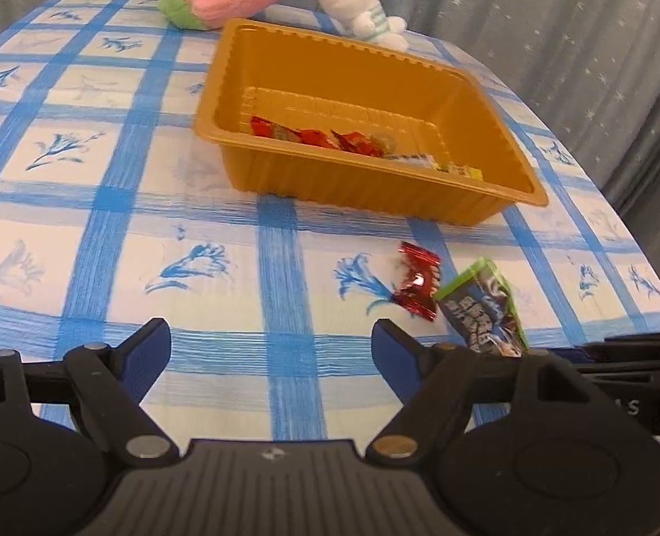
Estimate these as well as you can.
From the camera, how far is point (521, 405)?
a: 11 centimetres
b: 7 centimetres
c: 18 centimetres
b
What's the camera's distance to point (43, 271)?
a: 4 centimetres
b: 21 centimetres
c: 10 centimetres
b
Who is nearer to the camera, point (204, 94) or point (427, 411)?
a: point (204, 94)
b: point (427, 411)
b
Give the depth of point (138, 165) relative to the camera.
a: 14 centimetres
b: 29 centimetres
b
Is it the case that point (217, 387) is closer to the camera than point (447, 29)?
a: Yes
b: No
a
